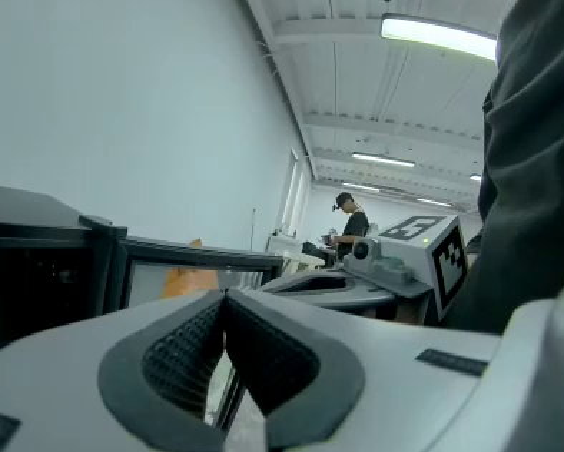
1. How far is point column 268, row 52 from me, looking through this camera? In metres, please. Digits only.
1.83
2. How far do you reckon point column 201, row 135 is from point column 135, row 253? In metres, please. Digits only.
1.17
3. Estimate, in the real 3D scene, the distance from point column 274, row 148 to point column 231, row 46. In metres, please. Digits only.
1.39
